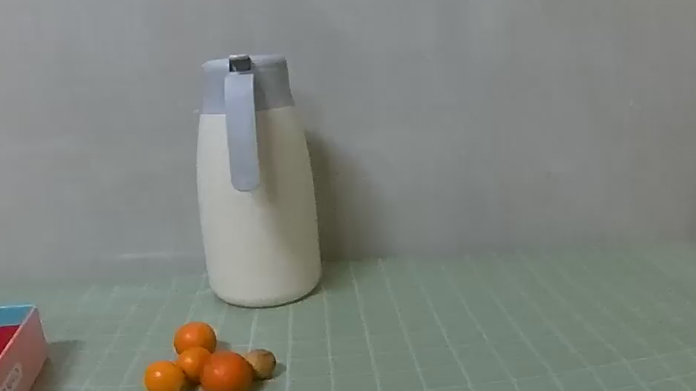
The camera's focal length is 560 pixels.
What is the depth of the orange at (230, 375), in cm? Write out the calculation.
Physical span ≈ 4.1 cm
Edges: (200, 375), (253, 375)
Span in the image = 253 - 200 = 53 px
Depth = focal length × physical span / span in the image = 560 × 4.1 / 53 = 43.3 cm
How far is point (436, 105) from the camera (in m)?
0.649
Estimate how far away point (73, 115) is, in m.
0.668
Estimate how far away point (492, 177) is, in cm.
67.6
